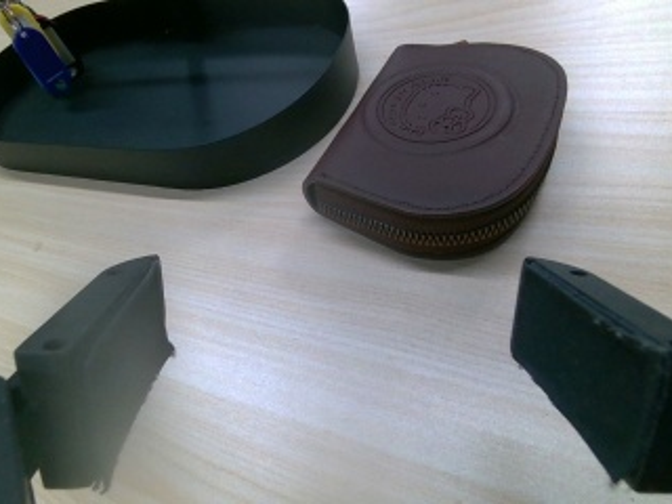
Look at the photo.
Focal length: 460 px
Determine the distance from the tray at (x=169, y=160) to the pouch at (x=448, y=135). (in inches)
5.3 inches
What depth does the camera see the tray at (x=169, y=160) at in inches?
8.8 inches
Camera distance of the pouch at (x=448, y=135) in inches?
7.3 inches
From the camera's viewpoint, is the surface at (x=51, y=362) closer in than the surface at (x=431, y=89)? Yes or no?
yes
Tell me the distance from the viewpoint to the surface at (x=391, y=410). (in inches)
6.1 inches
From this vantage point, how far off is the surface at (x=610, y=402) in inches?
3.0 inches
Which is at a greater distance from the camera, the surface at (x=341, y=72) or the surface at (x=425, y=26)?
the surface at (x=425, y=26)
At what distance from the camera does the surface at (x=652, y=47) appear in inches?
8.9 inches
